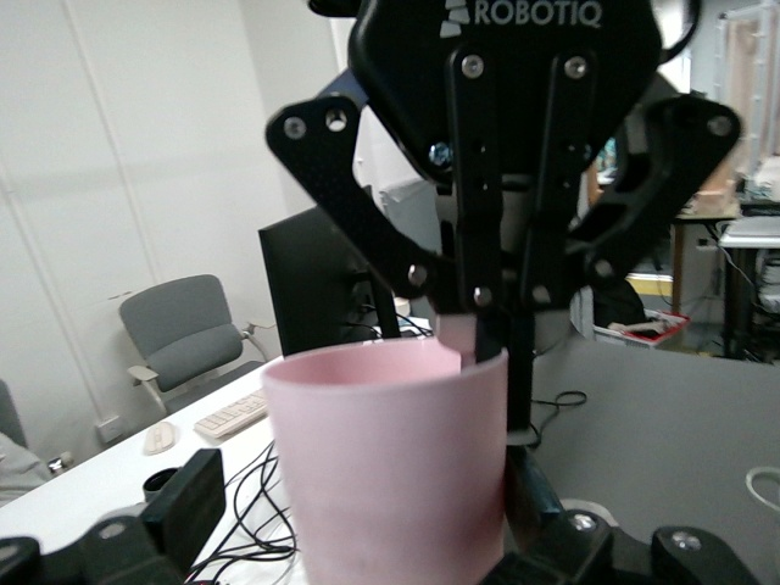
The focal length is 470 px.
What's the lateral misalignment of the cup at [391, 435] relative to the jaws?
1.0 centimetres right, more or less.
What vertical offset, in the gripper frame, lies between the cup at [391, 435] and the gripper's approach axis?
Shift 3.4 centimetres up to line up.
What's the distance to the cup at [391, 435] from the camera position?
Roughly 11.2 centimetres.
